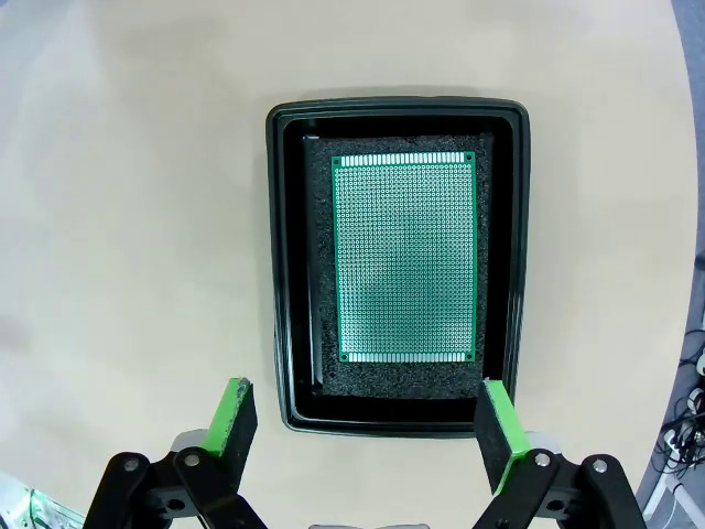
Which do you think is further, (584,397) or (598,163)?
(584,397)

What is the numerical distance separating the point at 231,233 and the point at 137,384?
0.151 metres

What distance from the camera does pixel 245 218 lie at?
24.2 cm

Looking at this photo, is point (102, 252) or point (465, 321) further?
point (102, 252)

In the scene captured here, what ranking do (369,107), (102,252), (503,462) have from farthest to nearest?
(102,252) → (369,107) → (503,462)

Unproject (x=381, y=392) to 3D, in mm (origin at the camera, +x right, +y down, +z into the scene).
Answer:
(17, 74, 235)

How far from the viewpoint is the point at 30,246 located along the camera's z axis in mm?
273

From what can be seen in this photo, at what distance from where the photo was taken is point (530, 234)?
0.220 metres

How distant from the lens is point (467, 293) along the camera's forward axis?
216 mm

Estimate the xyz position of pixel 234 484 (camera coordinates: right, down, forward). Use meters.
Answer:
(-0.032, 0.058, 0.094)

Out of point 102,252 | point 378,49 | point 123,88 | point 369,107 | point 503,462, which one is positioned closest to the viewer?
point 503,462

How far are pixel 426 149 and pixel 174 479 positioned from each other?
0.635 feet

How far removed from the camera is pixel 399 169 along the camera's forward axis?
21.0 cm

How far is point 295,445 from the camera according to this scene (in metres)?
0.263

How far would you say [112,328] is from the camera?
0.888 feet

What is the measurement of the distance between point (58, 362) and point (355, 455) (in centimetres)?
27.8

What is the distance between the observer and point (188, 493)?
0.075 metres

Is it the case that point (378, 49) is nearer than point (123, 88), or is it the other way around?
point (378, 49)

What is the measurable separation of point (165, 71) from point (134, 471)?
0.257 meters

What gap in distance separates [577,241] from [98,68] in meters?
0.368

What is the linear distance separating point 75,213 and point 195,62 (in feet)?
0.499

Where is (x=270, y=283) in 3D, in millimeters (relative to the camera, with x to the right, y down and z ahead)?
(-52, 7, 246)

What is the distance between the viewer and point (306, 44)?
219 mm
